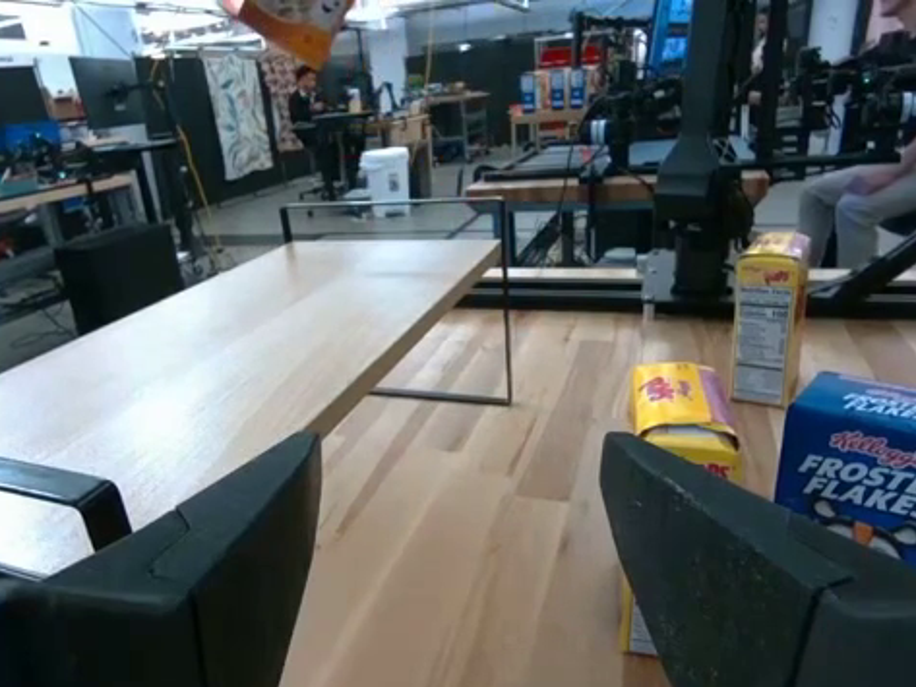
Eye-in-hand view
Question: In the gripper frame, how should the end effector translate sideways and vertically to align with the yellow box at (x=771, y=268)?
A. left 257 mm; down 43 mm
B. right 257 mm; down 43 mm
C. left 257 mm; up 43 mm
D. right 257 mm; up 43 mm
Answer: B.

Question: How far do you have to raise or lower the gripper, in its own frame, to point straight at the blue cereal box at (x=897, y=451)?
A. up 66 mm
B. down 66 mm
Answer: B.

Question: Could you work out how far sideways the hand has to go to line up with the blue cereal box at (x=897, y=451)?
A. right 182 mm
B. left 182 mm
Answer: A.

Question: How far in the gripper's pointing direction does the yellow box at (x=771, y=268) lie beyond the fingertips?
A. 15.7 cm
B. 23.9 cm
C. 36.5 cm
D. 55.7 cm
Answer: C.

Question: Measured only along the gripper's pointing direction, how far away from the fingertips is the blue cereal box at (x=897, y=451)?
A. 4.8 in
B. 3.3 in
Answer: A.

